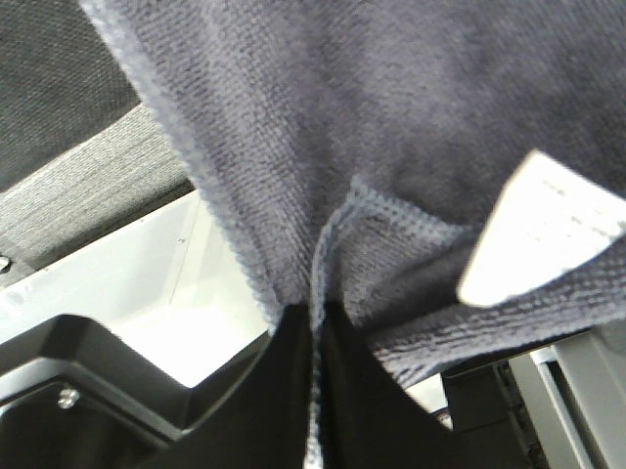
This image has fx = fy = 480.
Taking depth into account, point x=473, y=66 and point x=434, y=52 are 1.1 cm apart.
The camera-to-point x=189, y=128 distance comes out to 13.1 cm.
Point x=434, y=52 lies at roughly 13.1 cm from the camera.
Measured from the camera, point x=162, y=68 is 13.1 cm away.
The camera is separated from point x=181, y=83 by 13.1 cm.
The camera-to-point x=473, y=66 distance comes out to 13.0 cm.
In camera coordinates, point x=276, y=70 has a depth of 13.1 cm.
